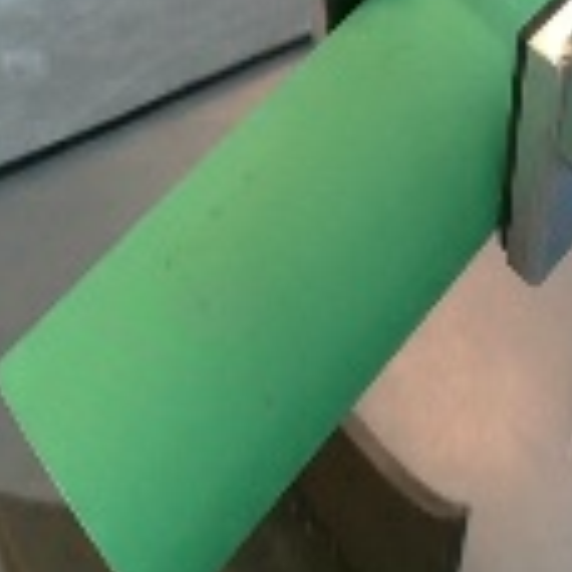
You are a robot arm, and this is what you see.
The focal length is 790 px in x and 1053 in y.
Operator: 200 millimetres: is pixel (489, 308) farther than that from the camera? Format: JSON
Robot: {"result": true}
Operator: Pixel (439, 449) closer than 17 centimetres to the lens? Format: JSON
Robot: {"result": false}
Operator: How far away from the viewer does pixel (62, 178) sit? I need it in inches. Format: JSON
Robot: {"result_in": 16.9}
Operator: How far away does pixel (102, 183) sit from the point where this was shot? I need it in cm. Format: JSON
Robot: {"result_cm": 42.7}
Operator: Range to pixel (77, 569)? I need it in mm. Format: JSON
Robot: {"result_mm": 279}
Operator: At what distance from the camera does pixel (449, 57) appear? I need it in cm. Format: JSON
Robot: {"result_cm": 12.5}
